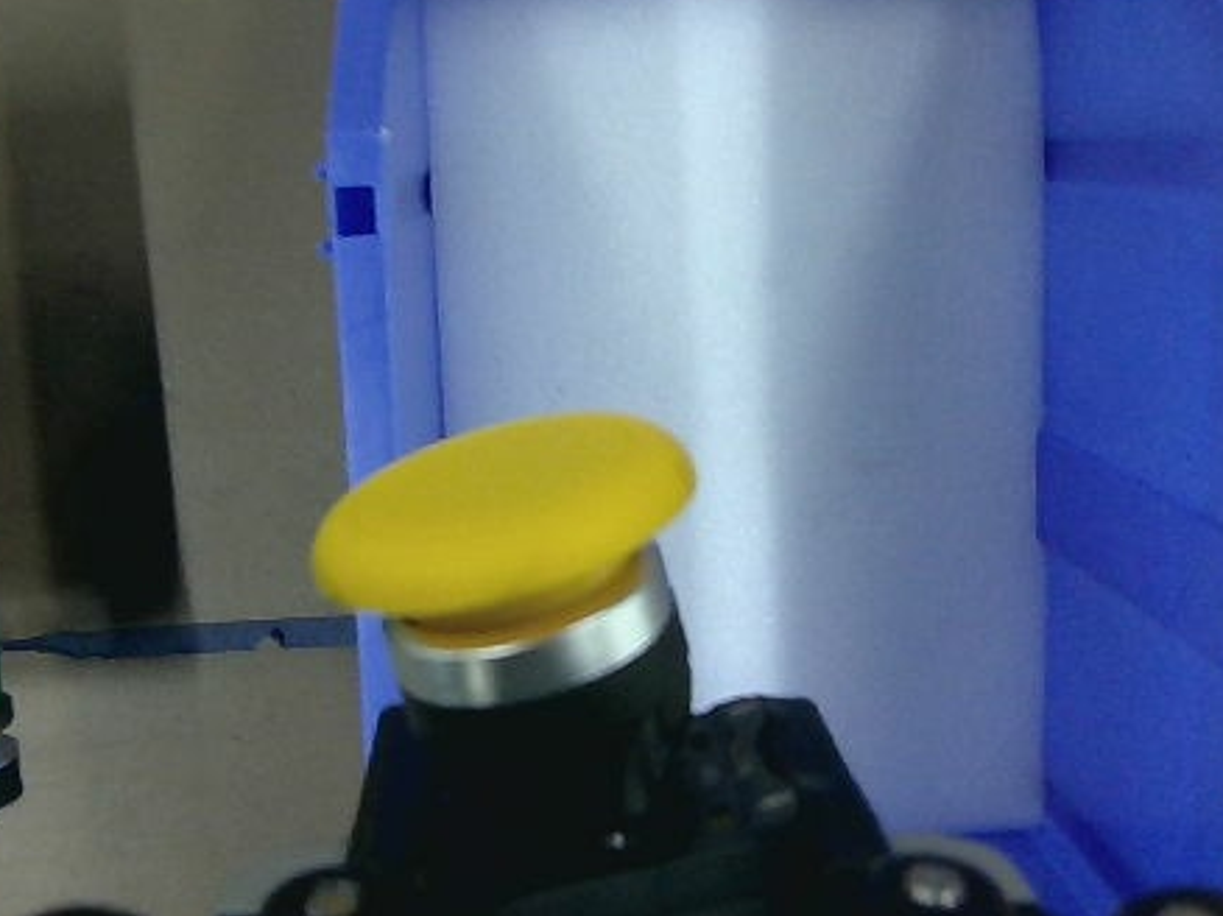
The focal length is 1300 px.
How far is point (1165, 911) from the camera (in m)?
0.105
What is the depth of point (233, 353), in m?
0.410
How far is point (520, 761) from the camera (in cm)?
13.8
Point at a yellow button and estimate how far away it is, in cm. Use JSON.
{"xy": [498, 526], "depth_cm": 14.0}
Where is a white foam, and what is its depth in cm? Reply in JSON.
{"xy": [738, 196], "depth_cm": 37.1}
